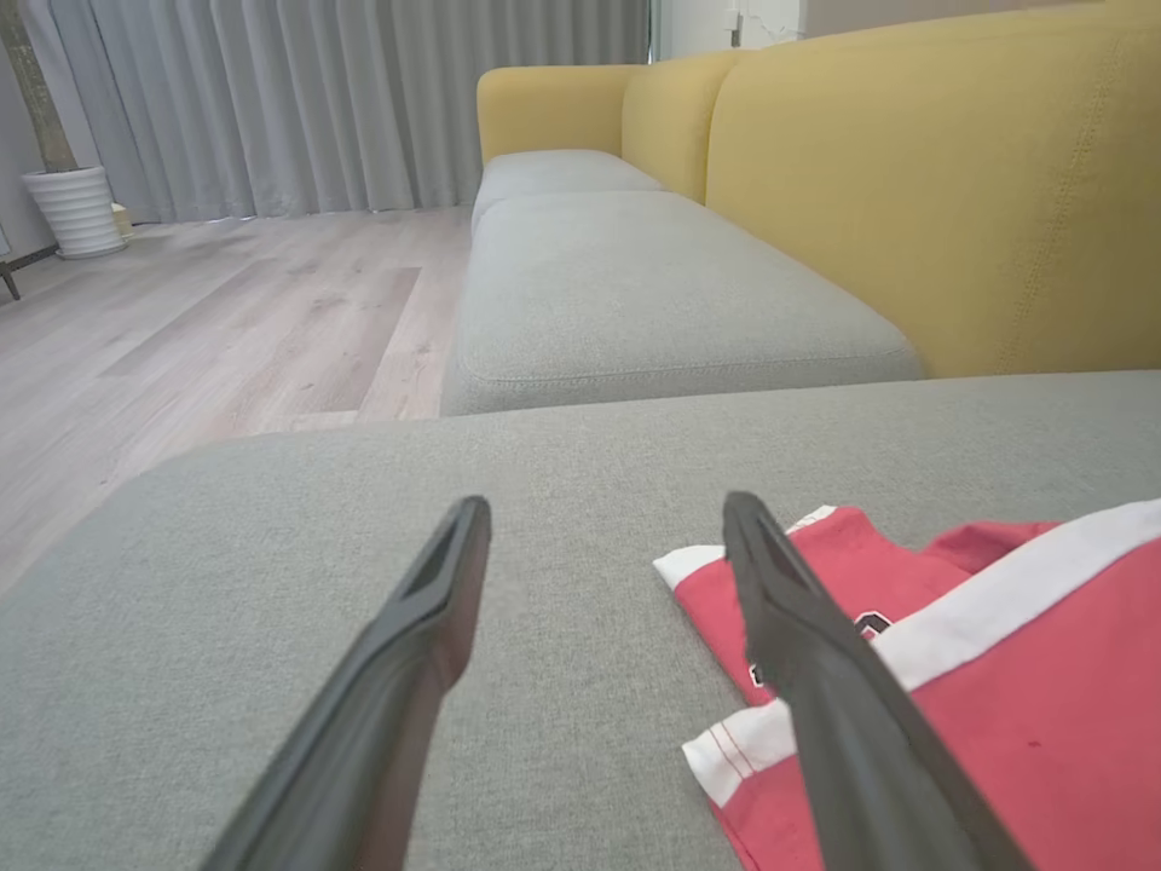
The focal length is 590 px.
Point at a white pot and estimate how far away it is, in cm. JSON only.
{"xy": [73, 195], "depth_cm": 255.1}
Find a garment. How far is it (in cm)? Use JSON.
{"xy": [1093, 630], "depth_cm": 19.4}
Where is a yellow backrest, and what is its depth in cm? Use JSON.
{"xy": [1018, 167], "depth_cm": 58.6}
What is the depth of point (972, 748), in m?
0.18
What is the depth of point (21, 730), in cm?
24.1
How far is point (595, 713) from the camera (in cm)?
23.7
